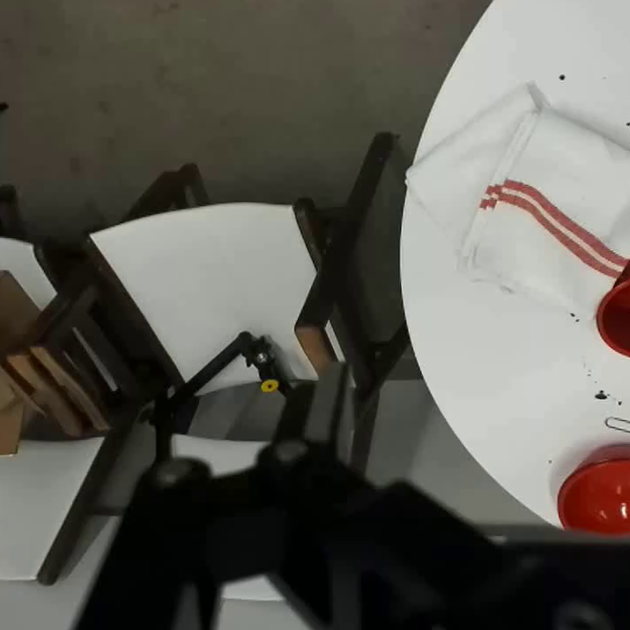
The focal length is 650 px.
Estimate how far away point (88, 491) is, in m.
1.40
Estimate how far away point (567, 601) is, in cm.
7.4
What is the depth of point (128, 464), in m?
1.50
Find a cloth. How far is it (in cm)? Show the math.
Location: (554, 197)
Edges: (442, 138), (625, 266)
Size in pixels = sqrt((625 - 442)^2 + (266 - 138)^2) = 223 px
True size: about 21.0 cm
Depth = focal length * true size / size in pixels = 650 * 21.0 / 223 = 61.2 cm
